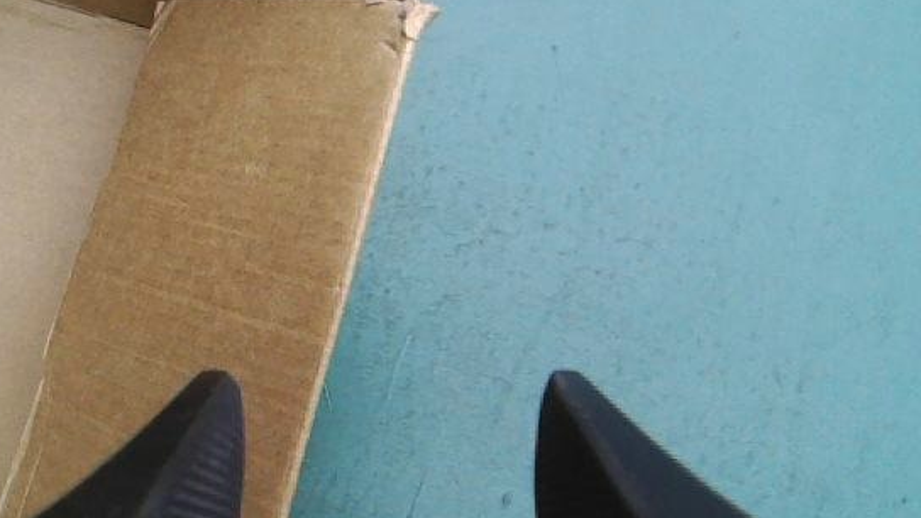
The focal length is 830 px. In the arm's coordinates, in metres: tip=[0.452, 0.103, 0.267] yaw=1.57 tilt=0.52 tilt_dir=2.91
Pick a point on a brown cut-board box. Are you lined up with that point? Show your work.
Brown cut-board box: at (121, 65)
Spot straight below the gripper: (313, 368)
Error right in the picture ≈ -0.071 m
Error up in the picture ≈ 0.106 m
Picture right, in the arm's axes = (cos(yaw), sin(yaw)) = (cos(1.57), sin(1.57)) = (0.001, 1.000)
Picture up, in the arm's axes = (-sin(yaw), cos(yaw)) = (-1.000, 0.001)
Move = error right * picture right + error up * picture up = -0.071 * (0.001, 1.000) + 0.106 * (-1.000, 0.001) = (-0.106, -0.071) m
Goal = tip + move = (0.452, 0.103) + (-0.106, -0.071) = (0.346, 0.032) m
Length of the move = sqrt((-0.106)^2 + (-0.071)^2) = 0.128 m
Lined up (within 0.02 m)? 0.128 >= 0.02, so no
